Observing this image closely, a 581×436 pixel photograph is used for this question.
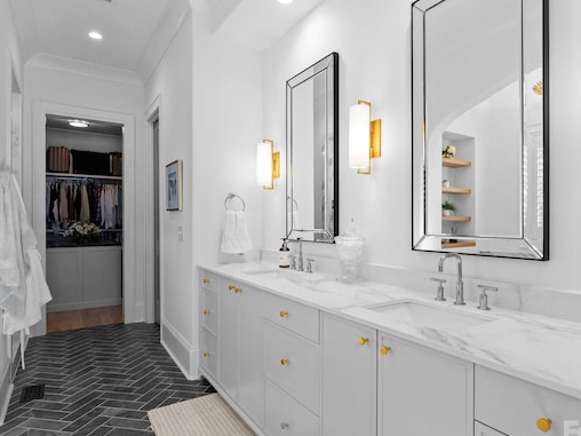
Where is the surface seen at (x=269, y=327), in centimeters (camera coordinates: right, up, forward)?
(-11, -58, 211)

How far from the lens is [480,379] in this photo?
1025 millimetres

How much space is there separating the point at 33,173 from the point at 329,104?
140 inches

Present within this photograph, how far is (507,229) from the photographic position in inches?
62.8

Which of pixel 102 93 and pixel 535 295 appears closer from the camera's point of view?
pixel 535 295

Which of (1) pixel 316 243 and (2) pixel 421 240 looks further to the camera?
(1) pixel 316 243

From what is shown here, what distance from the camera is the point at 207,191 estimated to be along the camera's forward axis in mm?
3303

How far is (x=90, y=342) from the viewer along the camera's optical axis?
4.16 m

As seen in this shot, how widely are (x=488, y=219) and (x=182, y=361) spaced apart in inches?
109

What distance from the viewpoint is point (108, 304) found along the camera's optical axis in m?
5.87

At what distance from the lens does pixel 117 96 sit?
196 inches

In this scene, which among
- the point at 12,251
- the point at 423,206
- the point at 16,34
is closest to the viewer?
the point at 423,206

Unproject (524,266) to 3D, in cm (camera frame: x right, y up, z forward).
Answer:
(94, -19, 154)

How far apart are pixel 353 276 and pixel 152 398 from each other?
1727 mm

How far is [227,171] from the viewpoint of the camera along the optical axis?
3.40 meters

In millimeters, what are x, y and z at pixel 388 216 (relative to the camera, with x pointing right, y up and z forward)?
(551, 5, 2205)

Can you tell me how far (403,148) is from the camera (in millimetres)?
2120

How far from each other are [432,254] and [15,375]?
3.44 meters

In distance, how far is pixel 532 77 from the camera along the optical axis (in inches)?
59.4

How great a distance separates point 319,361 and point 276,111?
2266mm

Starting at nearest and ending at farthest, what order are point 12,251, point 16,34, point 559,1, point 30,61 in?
point 559,1 → point 12,251 → point 16,34 → point 30,61

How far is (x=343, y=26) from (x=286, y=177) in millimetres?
1156

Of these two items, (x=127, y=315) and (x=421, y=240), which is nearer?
(x=421, y=240)
